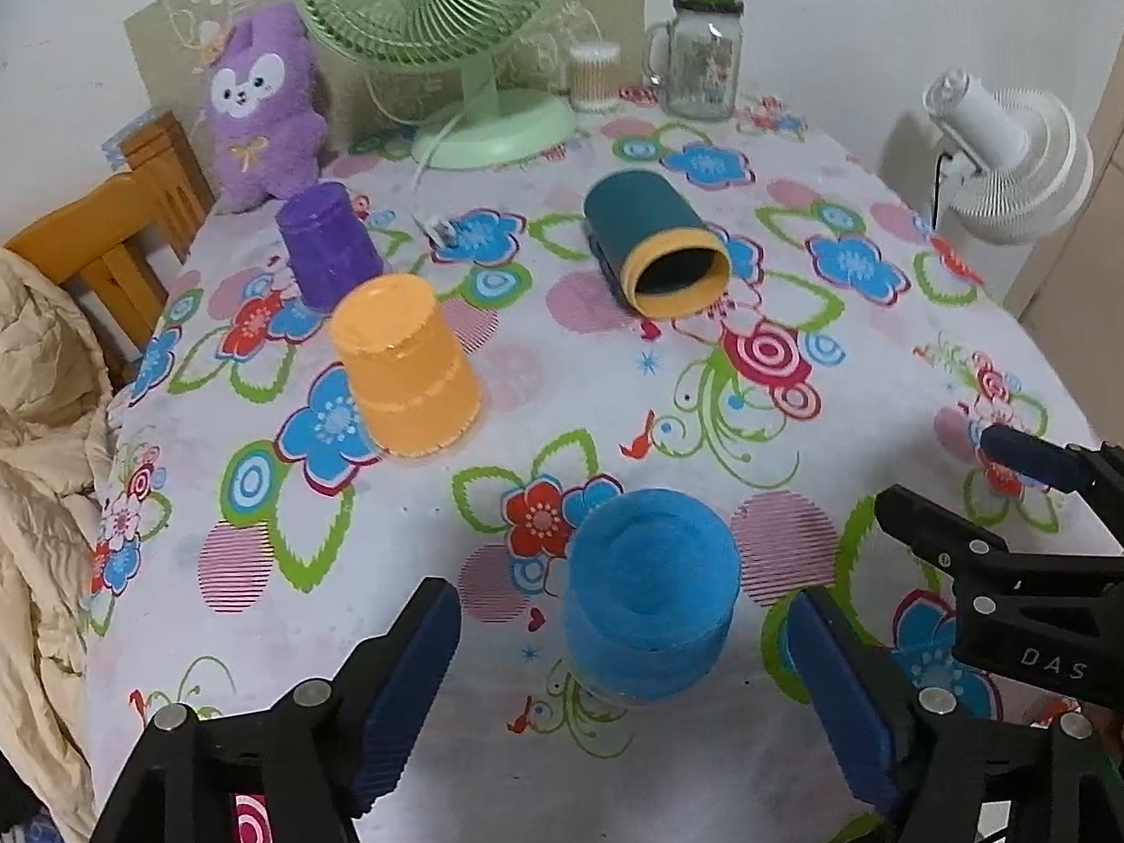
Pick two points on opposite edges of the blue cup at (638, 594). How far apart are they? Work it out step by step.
Physical size ≈ 5.1 cm
Edge pixels: (566, 585), (735, 606)
Size in the image = √((735 − 566)² + (606 − 585)²) = 170 px
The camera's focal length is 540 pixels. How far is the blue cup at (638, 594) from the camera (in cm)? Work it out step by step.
Distance = focal length × physical size / size in the image = 540 × 5.1 / 170 = 16.2 cm
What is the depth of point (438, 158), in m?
0.443
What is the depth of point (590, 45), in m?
0.461
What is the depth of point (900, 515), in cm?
16.9
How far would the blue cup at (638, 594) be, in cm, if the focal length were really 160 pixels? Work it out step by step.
Distance = focal length × physical size / size in the image = 160 × 5.1 / 170 = 4.8 cm
